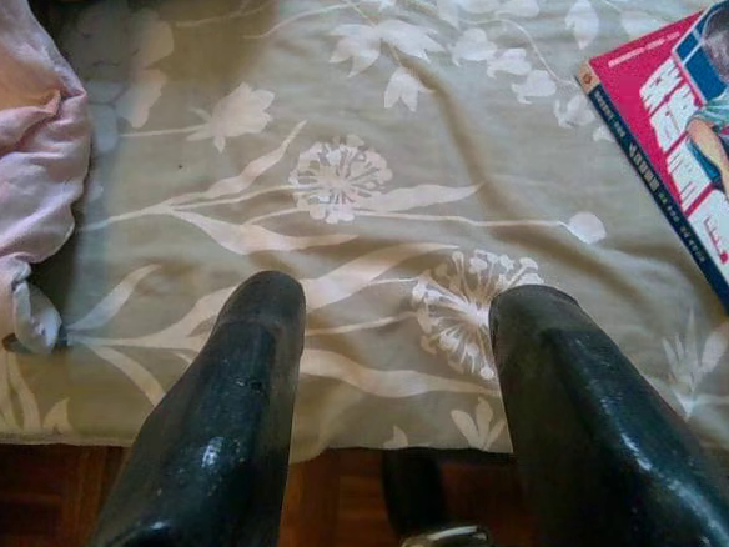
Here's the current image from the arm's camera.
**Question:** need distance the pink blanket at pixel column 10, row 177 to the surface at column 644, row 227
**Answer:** 0.335 m

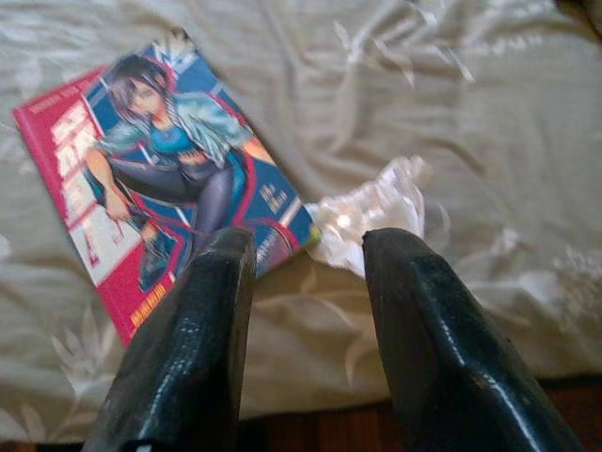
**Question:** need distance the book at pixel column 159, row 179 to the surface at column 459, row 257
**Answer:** 0.215 m

